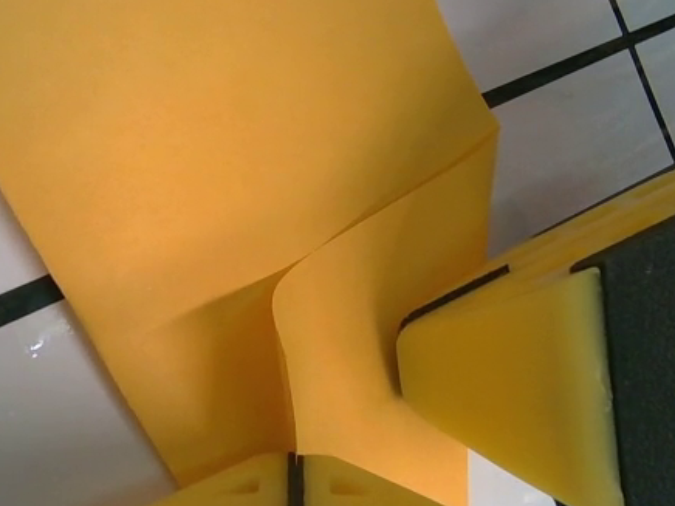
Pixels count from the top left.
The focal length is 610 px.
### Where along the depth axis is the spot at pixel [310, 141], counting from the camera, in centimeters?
Estimated at 11.2 centimeters.

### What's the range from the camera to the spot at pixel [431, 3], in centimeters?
Close to 13.7 centimeters.

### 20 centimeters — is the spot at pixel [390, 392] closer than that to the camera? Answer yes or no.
Yes.

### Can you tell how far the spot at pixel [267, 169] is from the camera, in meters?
Roughly 0.105 meters from the viewpoint.

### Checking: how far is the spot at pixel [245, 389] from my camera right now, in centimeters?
Somewhere near 9.5 centimeters.

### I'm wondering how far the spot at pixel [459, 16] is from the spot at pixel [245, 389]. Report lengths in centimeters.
The distance is about 9.9 centimeters.

